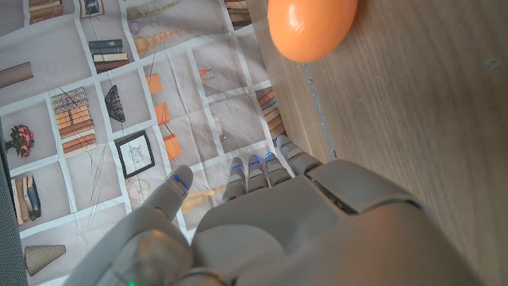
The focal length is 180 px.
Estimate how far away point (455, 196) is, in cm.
11.9
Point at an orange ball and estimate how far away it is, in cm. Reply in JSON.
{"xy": [311, 23], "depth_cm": 13.3}
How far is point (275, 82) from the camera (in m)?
0.49
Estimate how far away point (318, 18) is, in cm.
13.1
